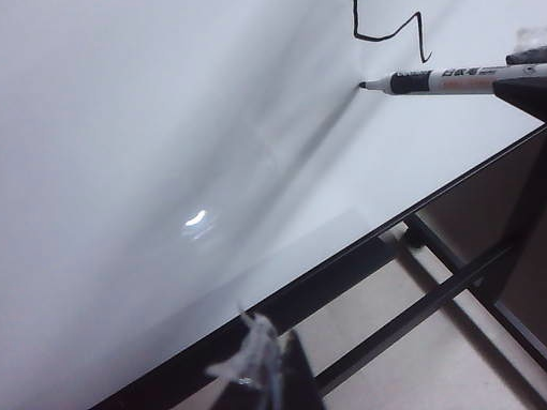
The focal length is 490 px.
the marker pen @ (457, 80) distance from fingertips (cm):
21
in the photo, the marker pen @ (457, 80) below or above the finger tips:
above
